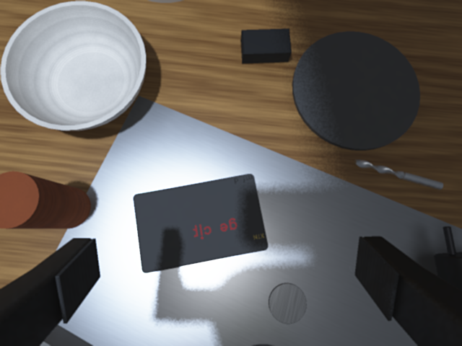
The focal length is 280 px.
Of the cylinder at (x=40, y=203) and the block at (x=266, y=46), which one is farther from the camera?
the block

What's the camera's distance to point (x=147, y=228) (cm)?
19.3 cm

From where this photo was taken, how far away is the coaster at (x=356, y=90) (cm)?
21.4 cm

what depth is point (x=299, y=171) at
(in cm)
20.5 cm

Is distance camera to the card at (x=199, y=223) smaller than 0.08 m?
nope

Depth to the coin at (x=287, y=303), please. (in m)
0.185 m

